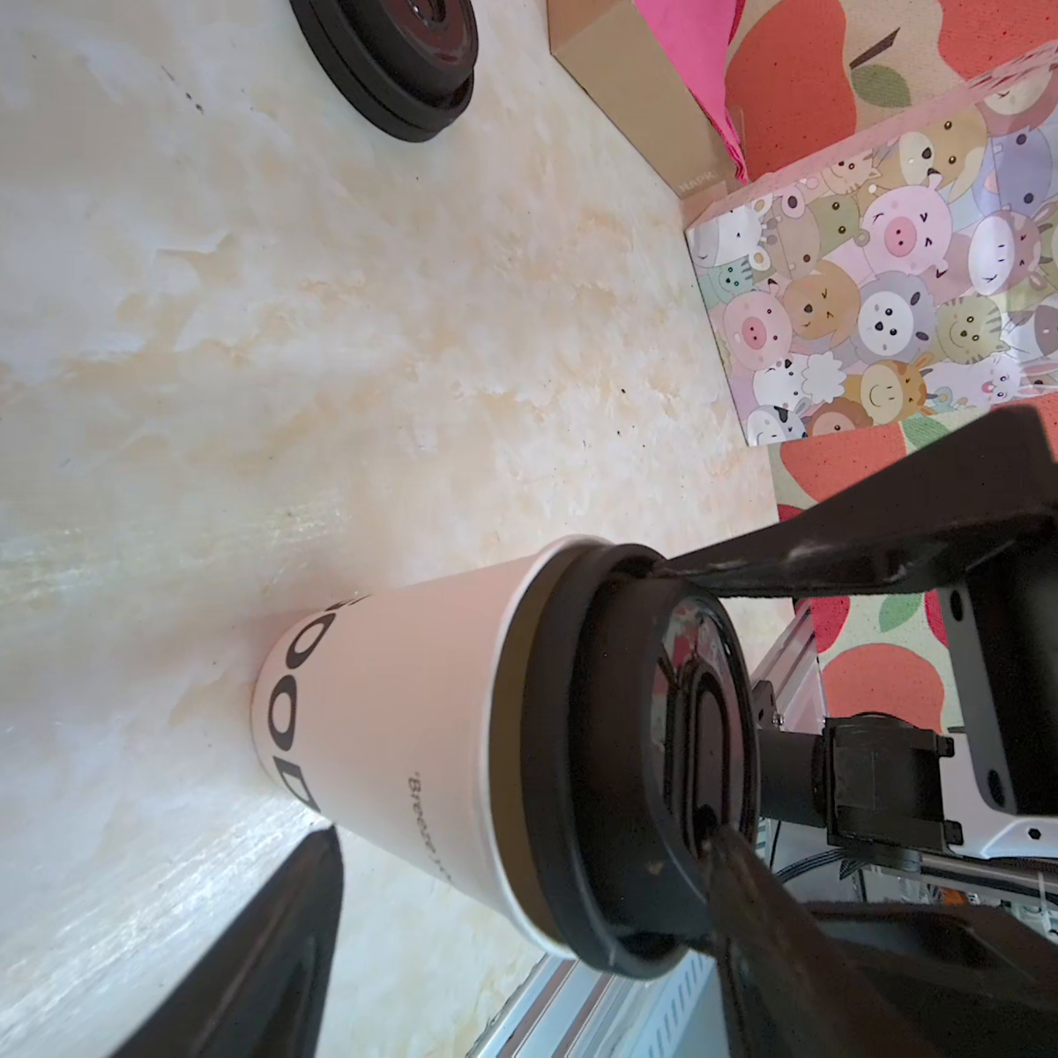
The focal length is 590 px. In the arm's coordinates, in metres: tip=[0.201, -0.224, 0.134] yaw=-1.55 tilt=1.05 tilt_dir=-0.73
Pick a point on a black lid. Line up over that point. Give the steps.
Black lid: pixel (595, 760)
Where the gripper would land: (184, 773)
Error right in the picture ≈ 0.021 m
Error up in the picture ≈ 0.012 m
Picture right, in the arm's axes = (cos(yaw), sin(yaw)) = (cos(-1.55), sin(-1.55)) = (0.021, -1.000)
Picture up, in the arm's axes = (-sin(yaw), cos(yaw)) = (1.000, 0.021)
Move = error right · picture right + error up · picture up = 0.021 · (0.021, -1.000) + 0.012 · (1.000, 0.021) = (0.012, -0.021) m
Goal = tip + move = (0.201, -0.224) + (0.012, -0.021) = (0.213, -0.245) m
Length of the move = √(0.012² + (-0.021)²) = 0.024 m
Lined up before moving (within 0.02 m)? 0.024 ≥ 0.02, so no
